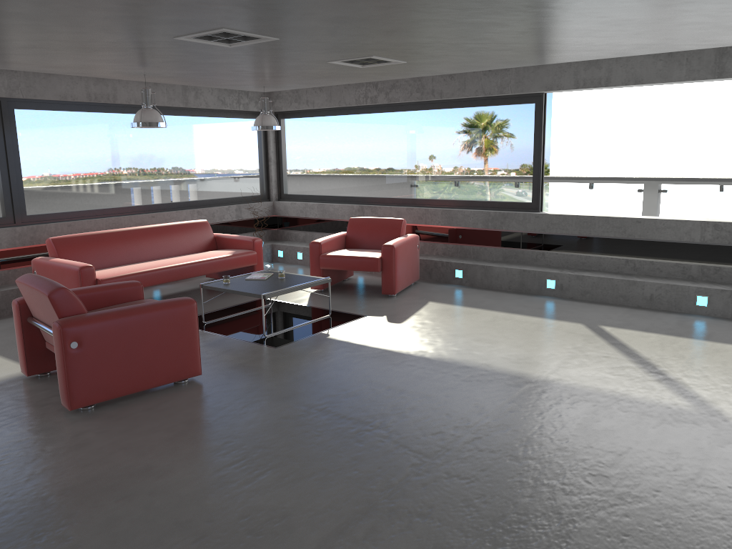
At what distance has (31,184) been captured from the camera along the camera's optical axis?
7759 millimetres

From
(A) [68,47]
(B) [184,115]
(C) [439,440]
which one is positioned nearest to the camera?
(C) [439,440]

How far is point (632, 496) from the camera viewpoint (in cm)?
327

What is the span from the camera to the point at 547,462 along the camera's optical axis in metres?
3.64

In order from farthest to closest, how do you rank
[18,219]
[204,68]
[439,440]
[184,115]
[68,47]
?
[184,115]
[18,219]
[204,68]
[68,47]
[439,440]

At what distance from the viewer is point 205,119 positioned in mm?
9743

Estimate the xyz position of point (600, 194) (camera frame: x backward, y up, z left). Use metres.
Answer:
(-9.97, 1.26, -3.68)

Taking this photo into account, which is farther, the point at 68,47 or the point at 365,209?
the point at 365,209

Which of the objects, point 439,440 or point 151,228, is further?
point 151,228

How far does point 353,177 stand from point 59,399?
619 cm

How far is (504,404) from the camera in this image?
449 cm

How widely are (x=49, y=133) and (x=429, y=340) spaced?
17.8 ft

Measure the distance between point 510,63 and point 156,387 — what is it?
464 cm

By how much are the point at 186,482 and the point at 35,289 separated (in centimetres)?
204

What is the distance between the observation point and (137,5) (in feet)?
12.2

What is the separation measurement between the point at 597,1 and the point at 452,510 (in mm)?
3072

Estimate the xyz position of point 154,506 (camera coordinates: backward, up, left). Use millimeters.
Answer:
(-3258, -1192, 1086)

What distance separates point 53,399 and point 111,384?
1.80 feet

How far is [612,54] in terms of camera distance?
6040 millimetres

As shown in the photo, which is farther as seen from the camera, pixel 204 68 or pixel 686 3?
pixel 204 68

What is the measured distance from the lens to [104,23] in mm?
4215

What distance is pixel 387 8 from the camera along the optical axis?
3.94m

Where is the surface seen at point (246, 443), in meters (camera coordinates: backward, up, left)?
(-3.95, -1.05, 0.74)
